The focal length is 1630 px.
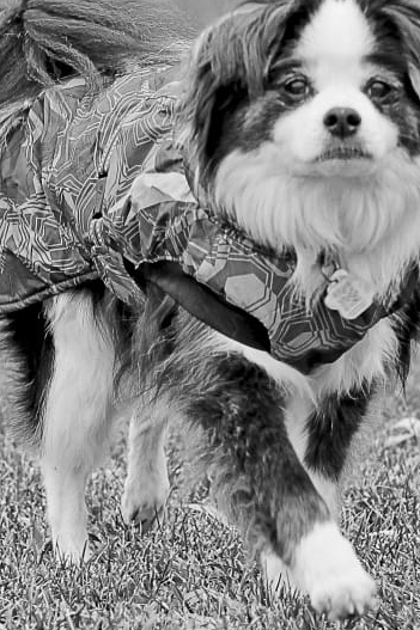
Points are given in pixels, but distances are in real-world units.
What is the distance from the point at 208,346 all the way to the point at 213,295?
0.37ft

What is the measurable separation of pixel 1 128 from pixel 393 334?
120 cm

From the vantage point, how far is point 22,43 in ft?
14.4

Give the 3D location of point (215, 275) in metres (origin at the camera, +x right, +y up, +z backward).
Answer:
(0.01, 0.08, -3.47)

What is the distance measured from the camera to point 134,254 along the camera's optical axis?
11.8 ft

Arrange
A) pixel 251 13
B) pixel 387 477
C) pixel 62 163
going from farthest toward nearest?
pixel 387 477, pixel 62 163, pixel 251 13

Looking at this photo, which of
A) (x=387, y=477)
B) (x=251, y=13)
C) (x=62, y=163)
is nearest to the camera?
(x=251, y=13)

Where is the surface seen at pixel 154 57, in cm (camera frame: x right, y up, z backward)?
(-15, 69, -434)

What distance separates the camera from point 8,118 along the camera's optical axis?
13.9 ft

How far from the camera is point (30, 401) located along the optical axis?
4205mm

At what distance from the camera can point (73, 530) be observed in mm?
4063

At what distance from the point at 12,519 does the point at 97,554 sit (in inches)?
18.0

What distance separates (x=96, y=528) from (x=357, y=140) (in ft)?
5.20

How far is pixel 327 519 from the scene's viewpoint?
331cm

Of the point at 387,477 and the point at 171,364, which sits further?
the point at 387,477

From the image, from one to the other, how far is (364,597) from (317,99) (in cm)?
99

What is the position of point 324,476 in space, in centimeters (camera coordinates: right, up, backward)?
(26, -37, -377)

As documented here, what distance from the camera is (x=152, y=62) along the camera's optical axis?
4.33 meters

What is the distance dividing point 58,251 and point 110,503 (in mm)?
983

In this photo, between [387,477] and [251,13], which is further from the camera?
[387,477]

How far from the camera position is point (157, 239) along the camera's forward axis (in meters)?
3.54

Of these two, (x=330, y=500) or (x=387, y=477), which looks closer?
(x=330, y=500)

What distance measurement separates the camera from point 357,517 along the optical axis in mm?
4319
